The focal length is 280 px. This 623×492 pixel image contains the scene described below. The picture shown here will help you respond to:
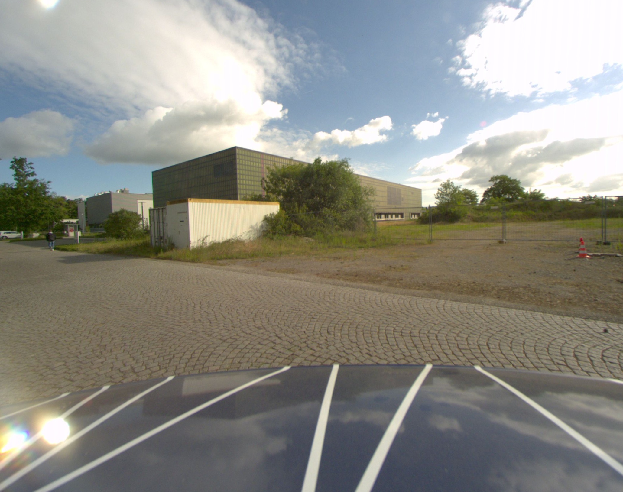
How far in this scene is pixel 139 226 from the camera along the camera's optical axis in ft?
91.1

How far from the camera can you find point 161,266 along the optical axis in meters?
11.8

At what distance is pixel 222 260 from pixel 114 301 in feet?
17.6

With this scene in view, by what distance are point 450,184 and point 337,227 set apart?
36190mm

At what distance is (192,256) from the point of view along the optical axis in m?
12.6

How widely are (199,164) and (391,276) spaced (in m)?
36.7

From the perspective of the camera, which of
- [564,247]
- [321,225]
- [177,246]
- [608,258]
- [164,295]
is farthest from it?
[321,225]

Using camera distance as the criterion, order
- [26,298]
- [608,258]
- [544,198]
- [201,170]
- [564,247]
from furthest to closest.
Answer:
[544,198], [201,170], [564,247], [608,258], [26,298]

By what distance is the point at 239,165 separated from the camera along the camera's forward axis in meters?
32.7

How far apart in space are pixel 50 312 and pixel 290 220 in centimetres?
1310

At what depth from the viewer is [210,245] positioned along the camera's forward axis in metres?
15.1

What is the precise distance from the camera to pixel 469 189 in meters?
70.6

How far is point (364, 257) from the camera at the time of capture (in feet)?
37.9

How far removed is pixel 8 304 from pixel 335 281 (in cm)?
769

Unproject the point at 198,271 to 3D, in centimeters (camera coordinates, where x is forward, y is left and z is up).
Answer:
(1001, 384, -85)

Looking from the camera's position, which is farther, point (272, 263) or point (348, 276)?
point (272, 263)

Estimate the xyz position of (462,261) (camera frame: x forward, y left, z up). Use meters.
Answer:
(9.37, -5.38, -0.55)

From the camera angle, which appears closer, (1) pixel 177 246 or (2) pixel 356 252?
(2) pixel 356 252

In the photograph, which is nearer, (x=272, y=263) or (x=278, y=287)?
(x=278, y=287)

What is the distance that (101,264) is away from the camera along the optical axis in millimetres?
13358

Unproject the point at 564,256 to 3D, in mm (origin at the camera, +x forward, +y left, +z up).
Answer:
(9023, -9018, -375)

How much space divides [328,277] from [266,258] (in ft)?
15.4

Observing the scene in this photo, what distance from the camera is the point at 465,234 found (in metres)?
20.0
